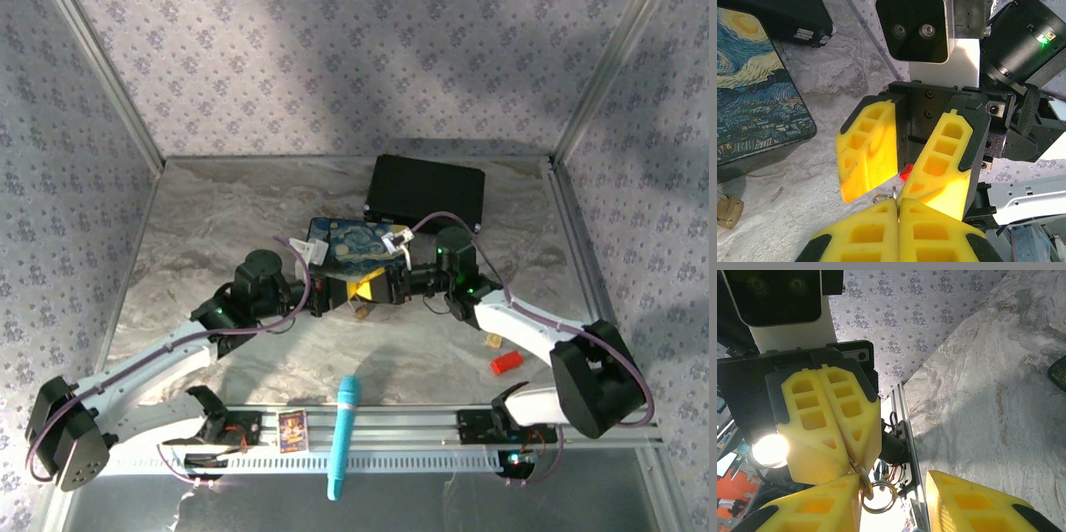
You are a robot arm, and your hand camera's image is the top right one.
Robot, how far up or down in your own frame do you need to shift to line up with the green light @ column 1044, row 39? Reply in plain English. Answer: Move 65 millimetres up.
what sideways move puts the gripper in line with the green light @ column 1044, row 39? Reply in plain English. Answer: 112 millimetres right.
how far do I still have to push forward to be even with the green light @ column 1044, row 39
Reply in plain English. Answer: Around 108 millimetres forward.
